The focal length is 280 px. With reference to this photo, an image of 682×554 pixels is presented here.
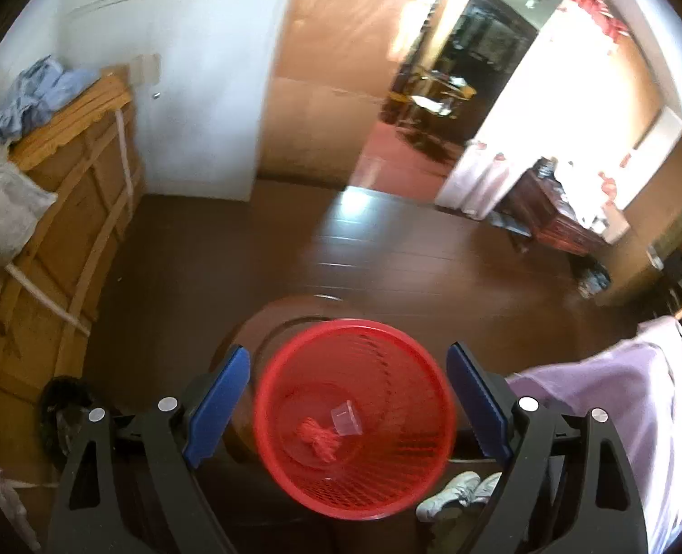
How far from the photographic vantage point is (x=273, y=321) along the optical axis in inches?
17.55

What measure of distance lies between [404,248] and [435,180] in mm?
1083

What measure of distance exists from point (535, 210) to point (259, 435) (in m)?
1.81

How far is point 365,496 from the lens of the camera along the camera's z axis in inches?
8.89

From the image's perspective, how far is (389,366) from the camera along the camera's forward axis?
1.065ft

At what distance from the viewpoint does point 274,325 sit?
0.44 metres

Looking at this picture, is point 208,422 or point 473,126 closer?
point 208,422

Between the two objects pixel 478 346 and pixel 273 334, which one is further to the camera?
pixel 478 346

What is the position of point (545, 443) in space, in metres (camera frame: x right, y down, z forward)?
(0.056, 0.047, 0.051)

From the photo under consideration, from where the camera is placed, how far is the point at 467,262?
1.35 meters

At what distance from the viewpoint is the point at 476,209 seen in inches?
67.76

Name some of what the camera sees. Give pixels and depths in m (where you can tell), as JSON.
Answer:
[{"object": "red mesh basket", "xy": [393, 480]}, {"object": "clear plastic cup", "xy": [347, 418]}, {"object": "open doorway", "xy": [439, 95], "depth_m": 2.374}, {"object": "wooden crate", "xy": [62, 236]}]

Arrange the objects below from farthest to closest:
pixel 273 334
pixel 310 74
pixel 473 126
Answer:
pixel 473 126 > pixel 310 74 > pixel 273 334

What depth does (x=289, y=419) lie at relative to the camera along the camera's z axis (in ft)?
1.14

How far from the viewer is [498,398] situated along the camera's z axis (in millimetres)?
73

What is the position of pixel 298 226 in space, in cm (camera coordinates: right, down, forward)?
(-17.6, -20.9, 113.2)

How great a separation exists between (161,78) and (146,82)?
0.194 ft

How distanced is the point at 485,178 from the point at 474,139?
298mm
